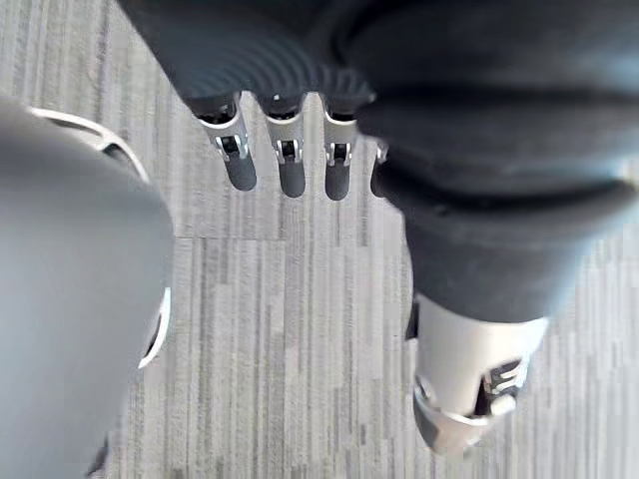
Input: Who's farther from the camera here, point [74, 295] or point [351, 239]?
Output: Point [351, 239]
Input: So how far away from us is point [256, 400] in this picture?
Output: Roughly 23.4 inches
Input: What's the z-distance of point [41, 209] from the camera?
Output: Roughly 3.6 inches
Input: Point [41, 209] and point [256, 400]: distance?
Output: Roughly 23.4 inches
Input: Need the farther of point [595, 423] and point [332, 357] from the camera.
Output: Point [595, 423]
